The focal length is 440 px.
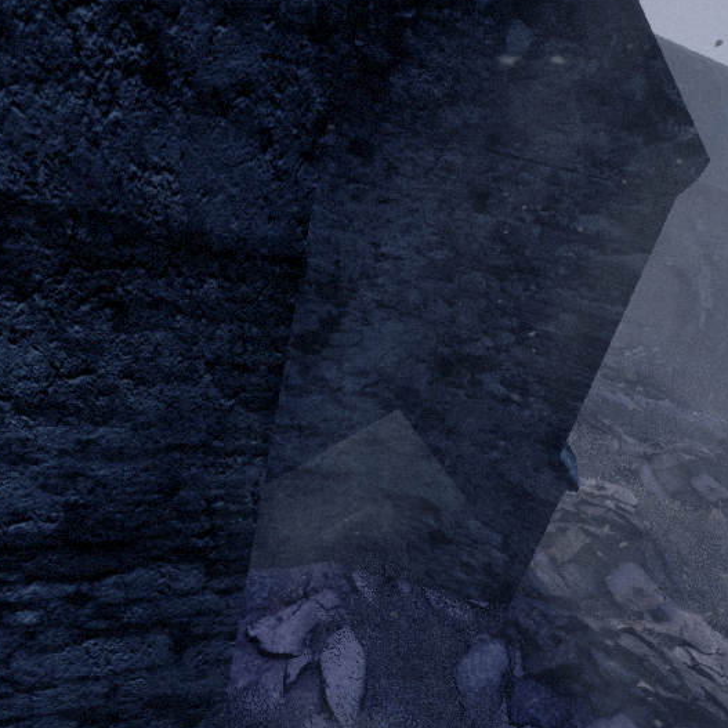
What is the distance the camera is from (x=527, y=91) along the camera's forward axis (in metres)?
3.39

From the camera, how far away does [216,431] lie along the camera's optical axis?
1.25 meters

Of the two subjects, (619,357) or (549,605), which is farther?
(619,357)

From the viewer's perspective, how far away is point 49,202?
2.83 feet

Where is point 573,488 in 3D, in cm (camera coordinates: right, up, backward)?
(193, -114, -431)

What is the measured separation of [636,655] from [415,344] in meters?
3.68

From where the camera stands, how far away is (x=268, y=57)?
87 centimetres

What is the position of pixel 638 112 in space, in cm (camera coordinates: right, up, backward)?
(195, 180, -321)

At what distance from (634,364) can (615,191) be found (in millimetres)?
15397

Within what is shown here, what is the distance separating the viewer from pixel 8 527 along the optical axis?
1.18 meters

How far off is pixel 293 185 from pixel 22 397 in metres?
0.83

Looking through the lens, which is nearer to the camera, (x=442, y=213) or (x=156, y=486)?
(x=156, y=486)

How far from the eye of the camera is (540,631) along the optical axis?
481 centimetres

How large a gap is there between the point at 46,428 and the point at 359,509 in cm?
438

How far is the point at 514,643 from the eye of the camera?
4642 mm

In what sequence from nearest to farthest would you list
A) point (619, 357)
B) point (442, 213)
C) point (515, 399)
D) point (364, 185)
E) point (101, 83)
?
point (101, 83) < point (364, 185) < point (442, 213) < point (515, 399) < point (619, 357)

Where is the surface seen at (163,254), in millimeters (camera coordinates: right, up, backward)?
(-466, 254, -982)

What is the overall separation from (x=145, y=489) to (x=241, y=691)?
3.56 meters

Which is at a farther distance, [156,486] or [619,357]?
[619,357]

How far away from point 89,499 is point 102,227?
775 mm

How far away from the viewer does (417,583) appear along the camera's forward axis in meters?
5.28

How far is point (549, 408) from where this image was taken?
4.16m

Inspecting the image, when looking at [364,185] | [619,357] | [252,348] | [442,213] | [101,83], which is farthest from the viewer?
[619,357]
